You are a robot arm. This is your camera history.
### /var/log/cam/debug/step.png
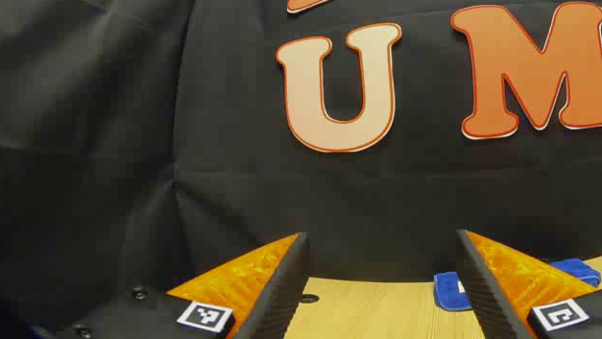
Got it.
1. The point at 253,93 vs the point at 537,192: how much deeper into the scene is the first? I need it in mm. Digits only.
273
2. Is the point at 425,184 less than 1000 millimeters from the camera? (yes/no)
yes
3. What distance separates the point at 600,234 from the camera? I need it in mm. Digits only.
442
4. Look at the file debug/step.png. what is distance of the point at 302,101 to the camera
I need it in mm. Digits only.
739
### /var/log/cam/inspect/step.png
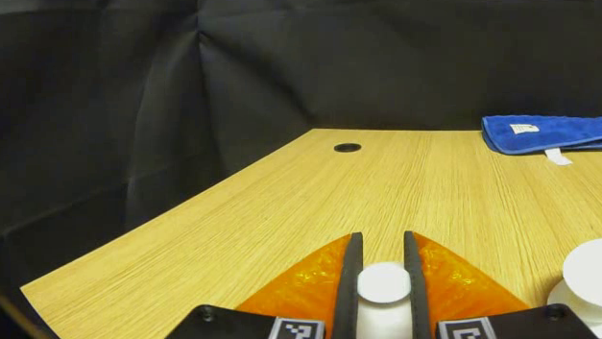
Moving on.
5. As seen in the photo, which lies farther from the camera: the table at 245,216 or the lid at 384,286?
table
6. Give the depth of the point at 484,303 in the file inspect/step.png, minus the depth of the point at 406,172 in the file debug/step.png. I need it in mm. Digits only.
-573
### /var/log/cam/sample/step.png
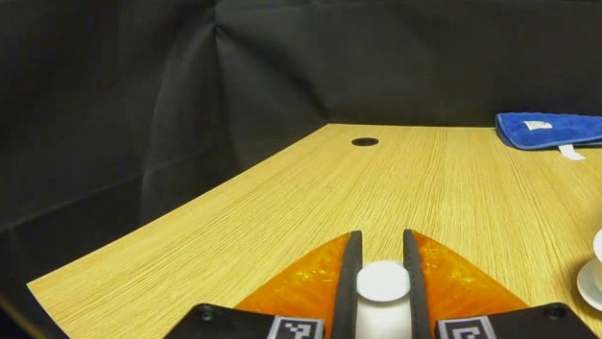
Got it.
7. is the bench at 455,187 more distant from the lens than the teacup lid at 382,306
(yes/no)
yes
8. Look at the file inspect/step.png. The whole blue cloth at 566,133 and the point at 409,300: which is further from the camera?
whole blue cloth at 566,133
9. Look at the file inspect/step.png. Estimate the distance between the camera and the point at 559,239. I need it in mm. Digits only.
245
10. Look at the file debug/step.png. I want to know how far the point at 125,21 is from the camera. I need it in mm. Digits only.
633
